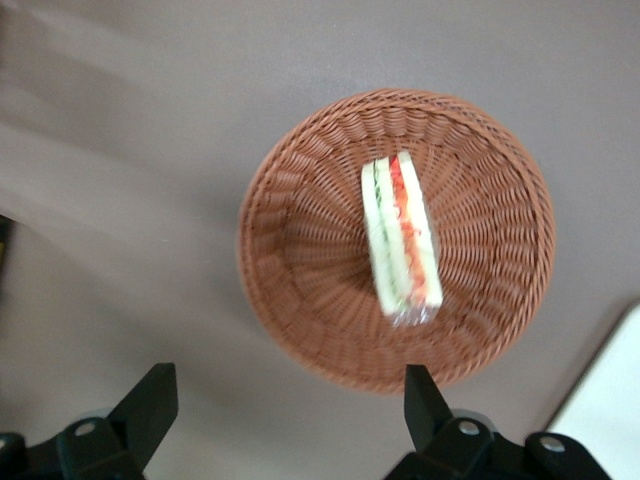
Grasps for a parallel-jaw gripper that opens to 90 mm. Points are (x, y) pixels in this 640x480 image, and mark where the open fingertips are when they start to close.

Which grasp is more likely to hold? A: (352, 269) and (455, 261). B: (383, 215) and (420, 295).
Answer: A

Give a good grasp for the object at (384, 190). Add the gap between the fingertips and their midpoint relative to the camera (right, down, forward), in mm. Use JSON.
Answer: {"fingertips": [[357, 263], [448, 248]], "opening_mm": 74, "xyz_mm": [65, 9, 318]}

